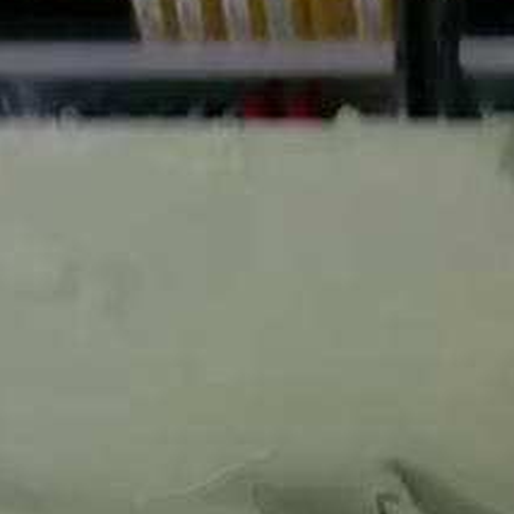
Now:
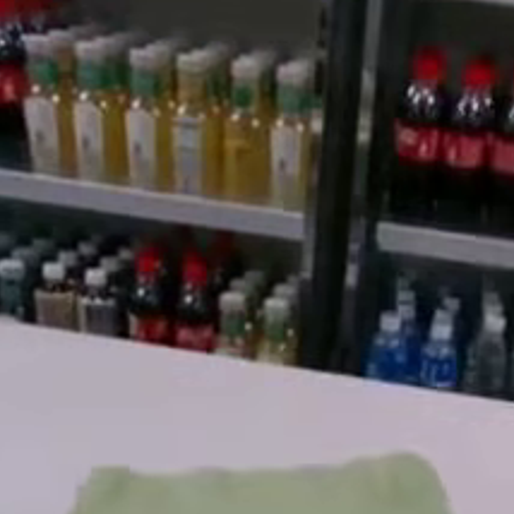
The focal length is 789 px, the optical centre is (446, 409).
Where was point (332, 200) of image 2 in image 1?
[408, 26]
